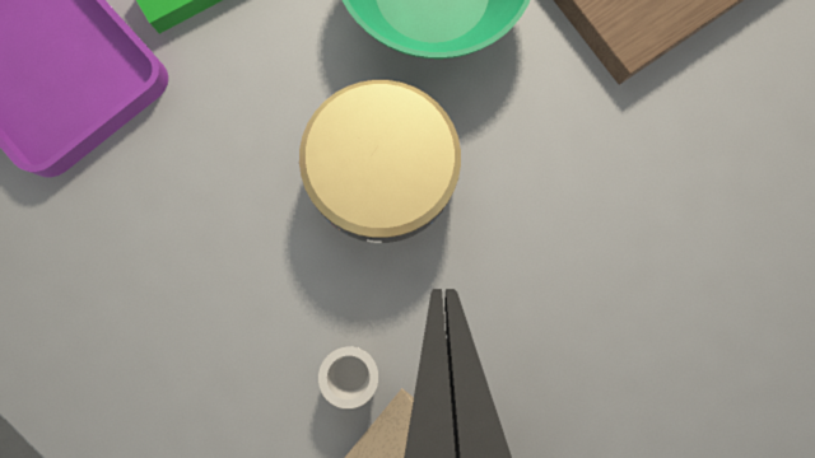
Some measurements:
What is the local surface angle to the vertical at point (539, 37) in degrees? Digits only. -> 90
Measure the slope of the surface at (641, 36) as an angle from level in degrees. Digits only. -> 0
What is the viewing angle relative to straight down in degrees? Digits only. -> 8
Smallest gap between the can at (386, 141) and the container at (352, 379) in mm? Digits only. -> 57
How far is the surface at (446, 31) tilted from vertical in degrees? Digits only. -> 90
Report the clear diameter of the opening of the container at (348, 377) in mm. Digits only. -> 22
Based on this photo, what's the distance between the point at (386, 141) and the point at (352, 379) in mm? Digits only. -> 130
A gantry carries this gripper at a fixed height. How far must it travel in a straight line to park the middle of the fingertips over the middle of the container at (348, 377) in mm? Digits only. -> 52
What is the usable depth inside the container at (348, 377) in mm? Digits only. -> 17
